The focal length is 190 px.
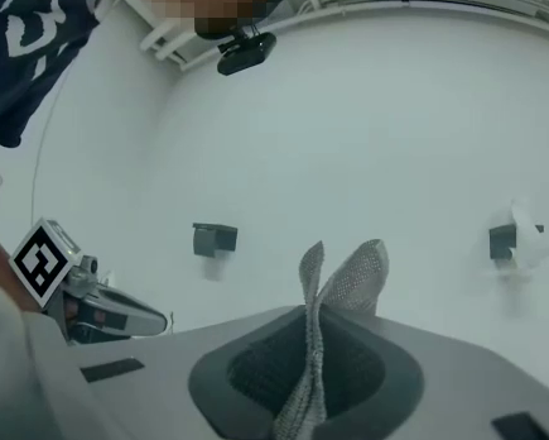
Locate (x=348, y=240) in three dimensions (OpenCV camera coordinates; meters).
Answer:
(0.266, 0.078, 0.653)

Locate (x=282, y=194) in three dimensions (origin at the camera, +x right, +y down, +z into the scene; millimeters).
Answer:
(31, -111, 818)

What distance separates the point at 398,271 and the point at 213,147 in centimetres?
112.8

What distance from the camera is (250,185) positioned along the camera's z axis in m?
0.91

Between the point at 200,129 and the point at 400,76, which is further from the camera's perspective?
the point at 200,129

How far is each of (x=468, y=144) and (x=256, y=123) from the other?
1.02 metres

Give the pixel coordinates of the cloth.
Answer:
(326, 295)

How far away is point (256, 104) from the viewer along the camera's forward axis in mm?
1018

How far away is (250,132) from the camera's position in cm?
98.6

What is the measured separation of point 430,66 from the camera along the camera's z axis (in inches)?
22.45

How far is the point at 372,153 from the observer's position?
661 millimetres

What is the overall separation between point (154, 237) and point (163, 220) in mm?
131

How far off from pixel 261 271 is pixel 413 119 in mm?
905

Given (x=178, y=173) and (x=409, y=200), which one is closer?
(x=409, y=200)

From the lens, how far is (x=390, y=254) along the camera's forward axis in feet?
1.88

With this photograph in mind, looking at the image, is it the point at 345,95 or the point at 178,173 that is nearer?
the point at 345,95

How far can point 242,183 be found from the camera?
3.055ft

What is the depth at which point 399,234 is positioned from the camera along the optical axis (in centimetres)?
56.9
